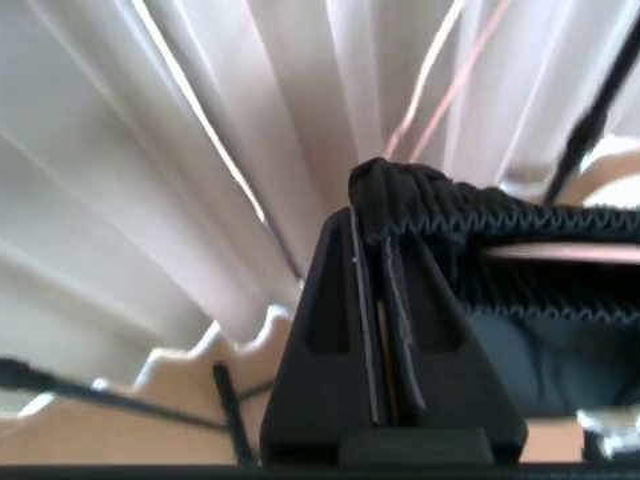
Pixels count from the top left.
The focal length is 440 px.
<question>Is the point at (19, 315) nearer the camera than the point at (238, 380) is? Return a boolean.</question>
<answer>True</answer>
<question>Please tell me the depth of the point at (51, 276) as seen from the camera. (in millimeters)</question>
<answer>Roughly 804 millimeters</answer>
<question>What distance separates the point at (134, 358) from the point at (344, 142) (millimeters)?</question>
<answer>Roughly 854 millimeters</answer>
<question>Depth estimate for the point at (134, 358), please. (in millimeters)</question>
<answer>Roughly 1182 millimeters</answer>
<question>depth from camera for the point at (183, 23)
(in millimeters)</question>
<answer>Roughly 497 millimeters</answer>
<question>Depth estimate for the point at (296, 172), please. (in millimeters)</question>
<answer>Roughly 770 millimeters</answer>
